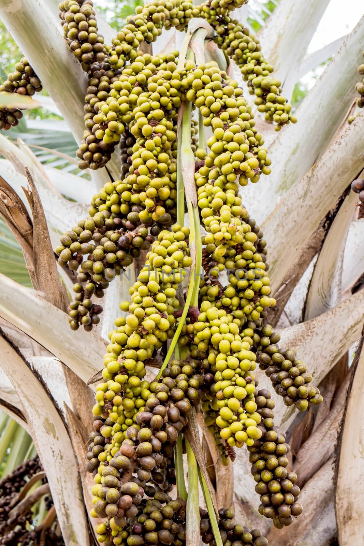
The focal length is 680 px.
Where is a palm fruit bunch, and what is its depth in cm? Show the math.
Pixel: (273, 468)
Edge pixels: (260, 390), (282, 527)
Span in the image = √((282 − 260)² + (527 − 390)²) = 139 px
True span ≈ 25.0 cm
Depth = focal length × true span ÷ span in the image = 680 × 25.0 ÷ 139 = 122.3 cm
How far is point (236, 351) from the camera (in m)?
1.223
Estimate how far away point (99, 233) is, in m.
1.359
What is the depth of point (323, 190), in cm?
180.4
